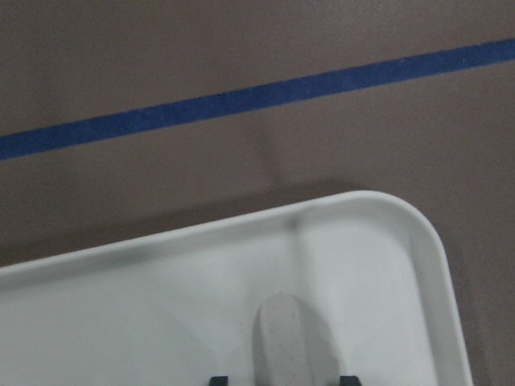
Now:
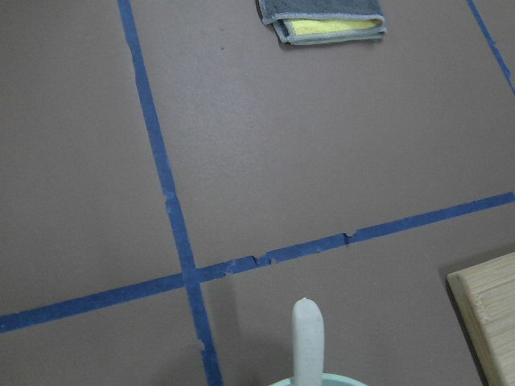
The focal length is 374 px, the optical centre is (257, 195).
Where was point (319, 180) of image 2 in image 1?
out of view
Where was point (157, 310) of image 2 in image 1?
out of view
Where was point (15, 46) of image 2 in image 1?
out of view
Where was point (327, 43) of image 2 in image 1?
out of view
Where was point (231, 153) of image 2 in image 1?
out of view
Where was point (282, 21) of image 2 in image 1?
out of view
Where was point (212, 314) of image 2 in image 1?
out of view
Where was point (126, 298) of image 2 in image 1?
out of view
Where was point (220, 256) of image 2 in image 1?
out of view
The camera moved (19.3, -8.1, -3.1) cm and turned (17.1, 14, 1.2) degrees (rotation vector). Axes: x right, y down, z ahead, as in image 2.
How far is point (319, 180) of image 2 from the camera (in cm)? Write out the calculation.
Match in image 1: out of view, so can't triangulate
Depth by eye ≈ 31.5 cm
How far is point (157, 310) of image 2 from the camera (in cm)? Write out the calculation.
Match in image 1: out of view, so can't triangulate
Depth by eye ≈ 24.9 cm
